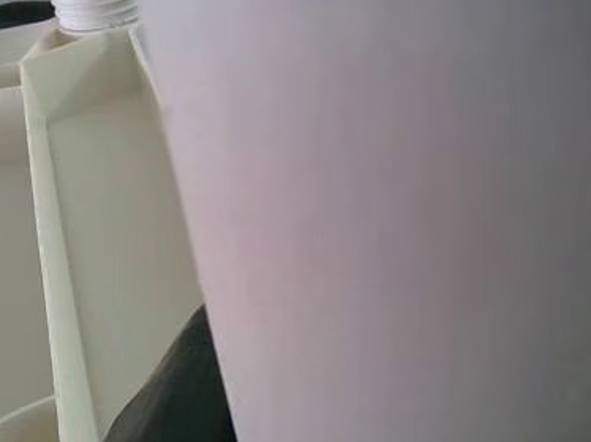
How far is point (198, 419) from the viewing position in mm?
61

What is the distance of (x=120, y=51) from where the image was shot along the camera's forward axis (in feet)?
0.985

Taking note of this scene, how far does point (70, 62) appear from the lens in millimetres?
290

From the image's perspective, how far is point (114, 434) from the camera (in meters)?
0.062

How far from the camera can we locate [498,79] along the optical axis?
41 mm

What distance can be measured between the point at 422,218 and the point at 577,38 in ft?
0.053

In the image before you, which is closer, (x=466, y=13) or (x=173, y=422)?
(x=466, y=13)

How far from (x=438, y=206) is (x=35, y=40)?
0.307 meters

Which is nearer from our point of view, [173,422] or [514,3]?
[514,3]

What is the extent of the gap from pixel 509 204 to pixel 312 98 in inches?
0.63

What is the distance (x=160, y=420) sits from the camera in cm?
6.1

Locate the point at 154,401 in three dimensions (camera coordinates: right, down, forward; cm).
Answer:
(-1.4, 1.7, 6.3)

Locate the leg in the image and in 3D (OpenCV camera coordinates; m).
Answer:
(478, 198), at (0.013, -0.002, 0.045)

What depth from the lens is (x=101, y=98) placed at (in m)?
0.287

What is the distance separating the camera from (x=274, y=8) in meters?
0.043

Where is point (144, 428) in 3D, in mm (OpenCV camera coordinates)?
(-14, 19, 61)
